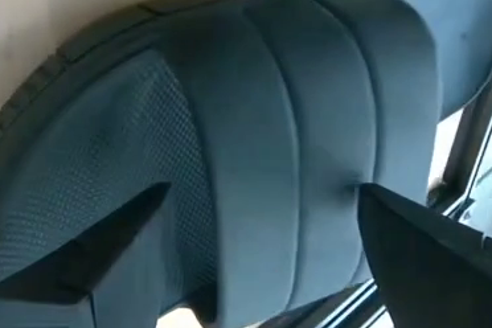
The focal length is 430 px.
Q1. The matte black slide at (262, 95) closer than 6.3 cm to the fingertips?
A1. Yes

